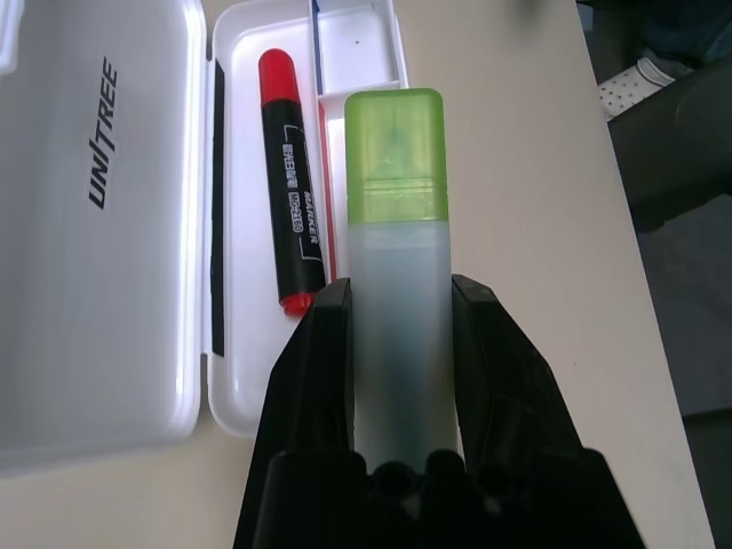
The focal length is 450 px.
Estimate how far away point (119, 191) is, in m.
0.144
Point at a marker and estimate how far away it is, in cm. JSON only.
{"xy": [299, 256], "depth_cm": 16.8}
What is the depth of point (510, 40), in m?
0.201
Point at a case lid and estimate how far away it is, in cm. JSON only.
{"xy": [103, 113], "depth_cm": 14.2}
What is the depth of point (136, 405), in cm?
13.4
